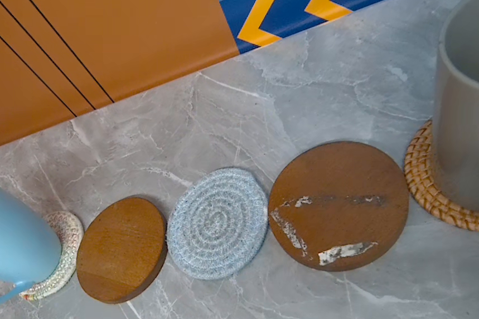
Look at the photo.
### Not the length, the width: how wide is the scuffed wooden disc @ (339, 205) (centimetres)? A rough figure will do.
Approximately 11 centimetres.

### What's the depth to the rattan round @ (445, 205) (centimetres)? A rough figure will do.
Maybe 27 centimetres.

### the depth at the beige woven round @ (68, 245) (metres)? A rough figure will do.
The depth is 0.43 metres.

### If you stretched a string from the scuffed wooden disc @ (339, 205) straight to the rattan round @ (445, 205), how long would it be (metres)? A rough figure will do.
Roughly 0.07 metres in a straight line.

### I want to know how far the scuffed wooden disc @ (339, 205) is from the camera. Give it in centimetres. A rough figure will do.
30 centimetres or so.

